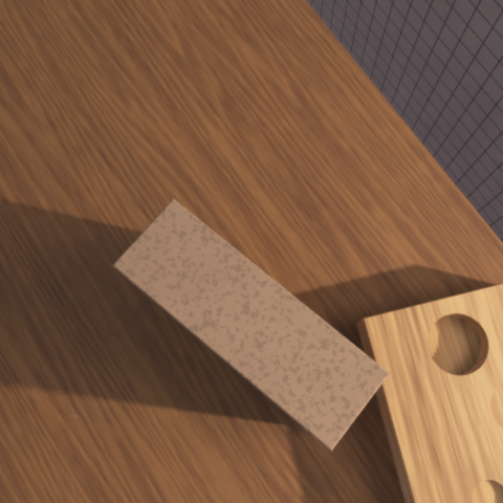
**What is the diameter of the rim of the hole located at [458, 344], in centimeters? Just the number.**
3.9

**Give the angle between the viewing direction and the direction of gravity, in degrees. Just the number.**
13

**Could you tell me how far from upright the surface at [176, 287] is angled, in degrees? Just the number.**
90

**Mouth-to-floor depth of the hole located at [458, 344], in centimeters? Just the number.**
1.5

